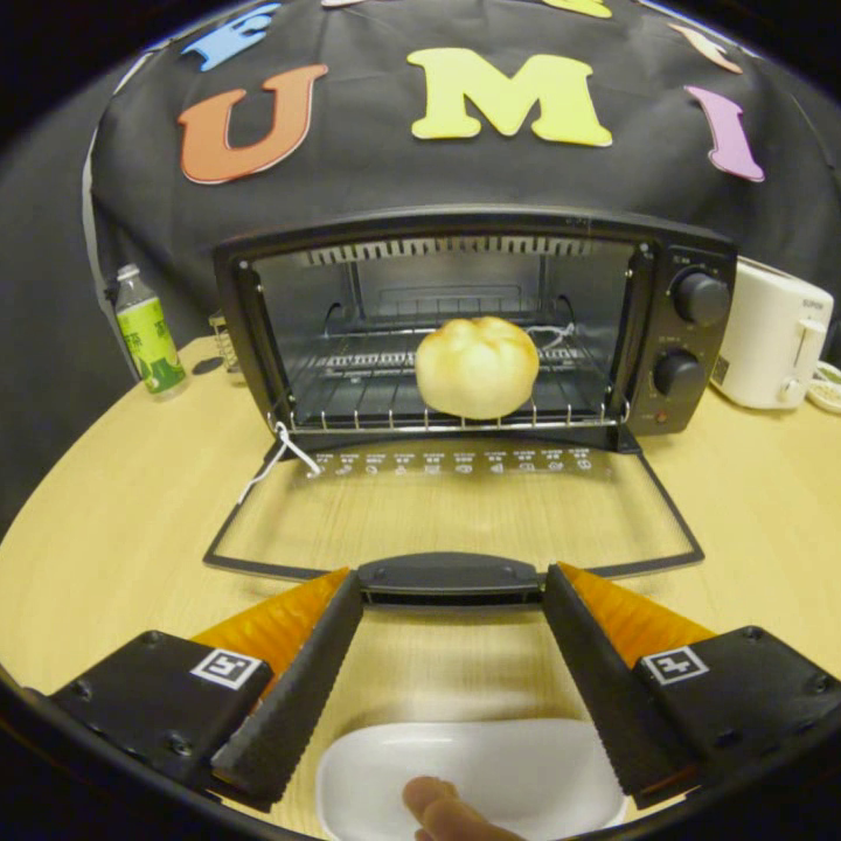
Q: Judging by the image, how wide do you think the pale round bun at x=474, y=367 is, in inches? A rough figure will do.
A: I'd put it at 3 in.
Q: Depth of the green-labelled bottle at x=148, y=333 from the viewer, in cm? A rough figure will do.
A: Depth: 34 cm.
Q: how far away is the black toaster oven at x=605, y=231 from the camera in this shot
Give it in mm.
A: About 169 mm.
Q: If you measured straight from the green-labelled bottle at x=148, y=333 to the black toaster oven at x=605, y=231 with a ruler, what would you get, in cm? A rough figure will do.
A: Around 48 cm, point to point.
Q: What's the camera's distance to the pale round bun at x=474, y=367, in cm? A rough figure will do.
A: The depth is 20 cm.
